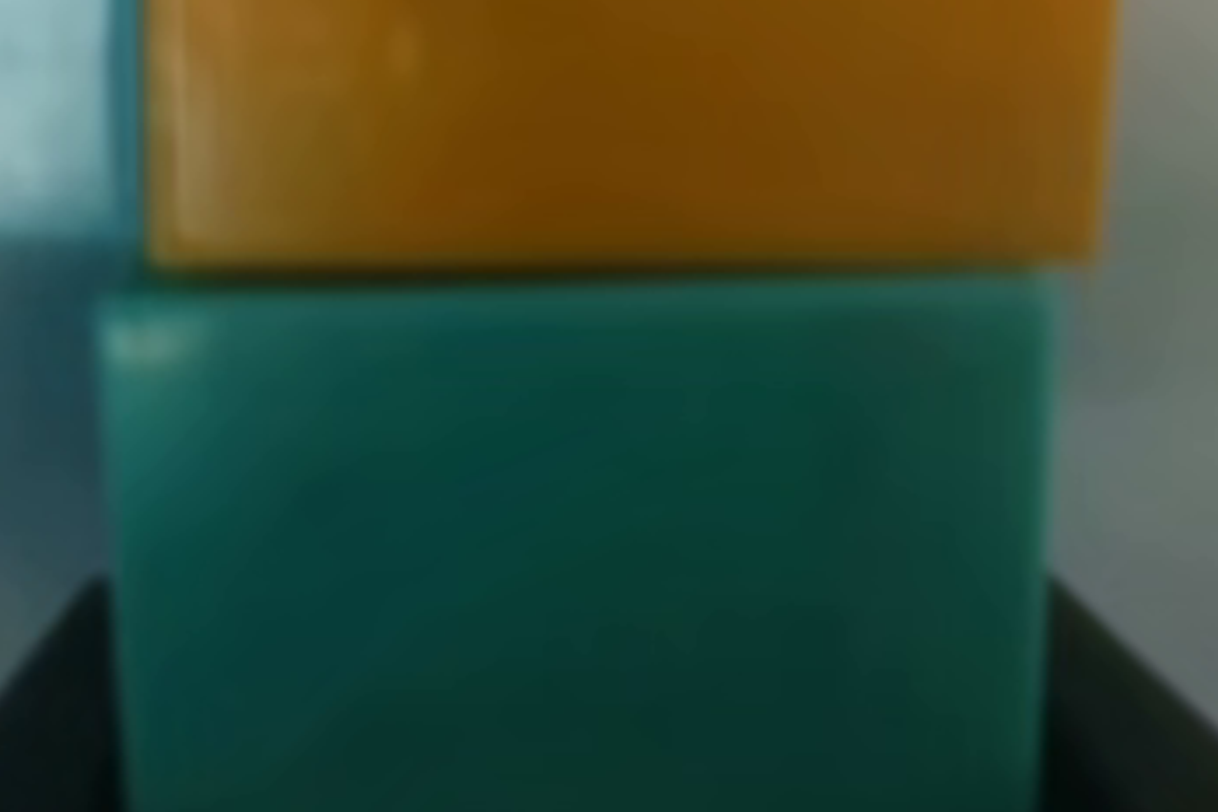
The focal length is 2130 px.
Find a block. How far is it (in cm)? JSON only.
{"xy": [579, 631], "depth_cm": 8.8}
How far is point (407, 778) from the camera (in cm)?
8.9
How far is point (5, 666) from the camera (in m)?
0.130
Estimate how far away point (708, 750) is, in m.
0.089
